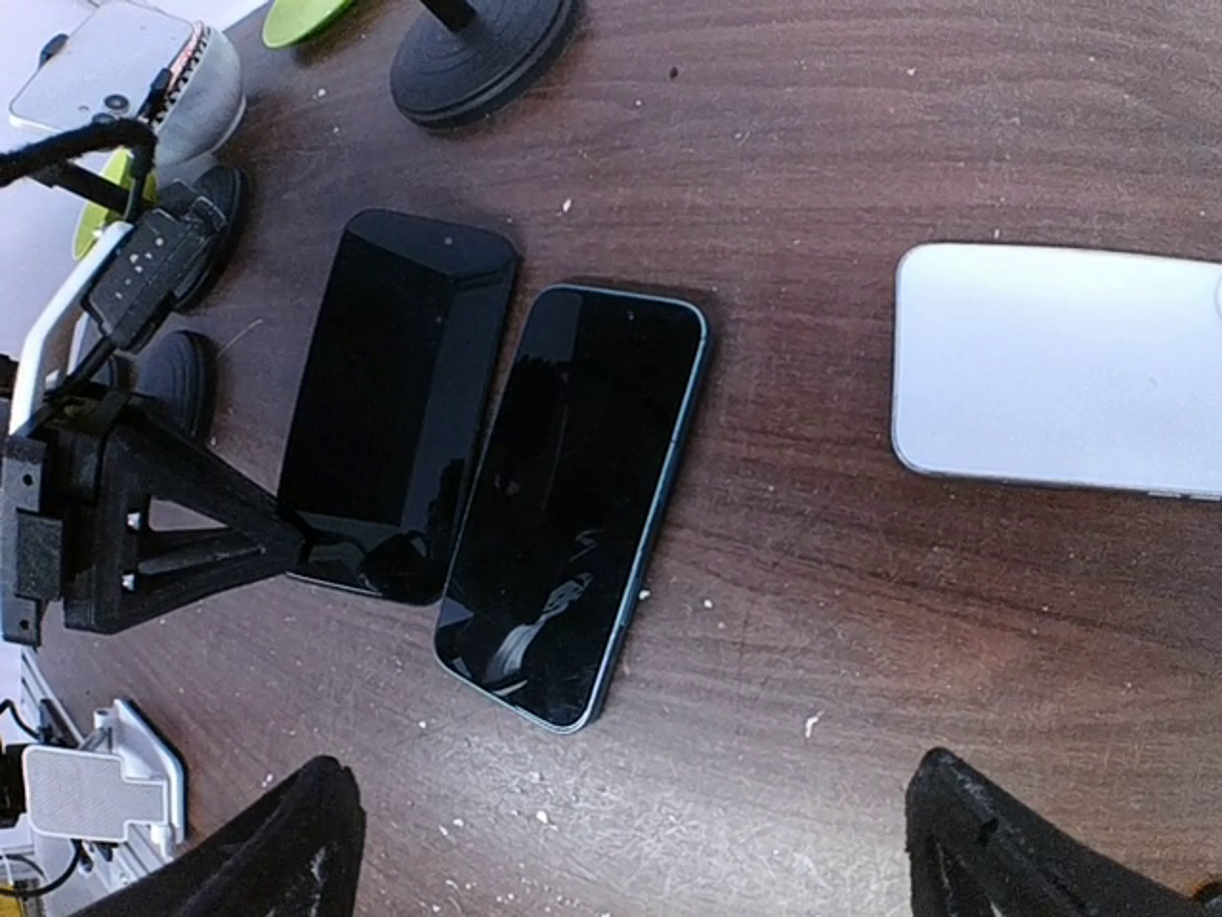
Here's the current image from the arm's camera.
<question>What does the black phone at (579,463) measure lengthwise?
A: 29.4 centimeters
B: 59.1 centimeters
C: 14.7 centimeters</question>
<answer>C</answer>
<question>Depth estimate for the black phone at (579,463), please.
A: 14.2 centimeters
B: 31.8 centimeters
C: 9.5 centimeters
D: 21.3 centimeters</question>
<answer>D</answer>
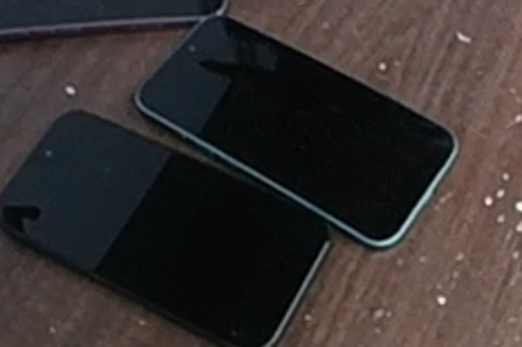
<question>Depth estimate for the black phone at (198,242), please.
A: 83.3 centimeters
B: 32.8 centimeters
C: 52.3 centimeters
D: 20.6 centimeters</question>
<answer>B</answer>
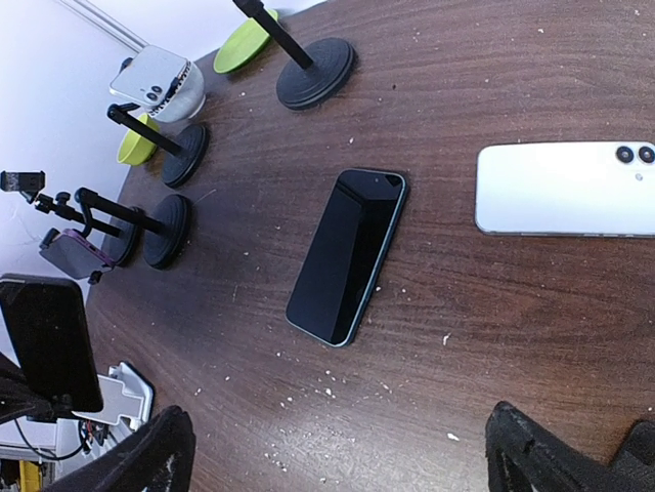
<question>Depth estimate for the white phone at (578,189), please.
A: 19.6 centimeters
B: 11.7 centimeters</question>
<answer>A</answer>
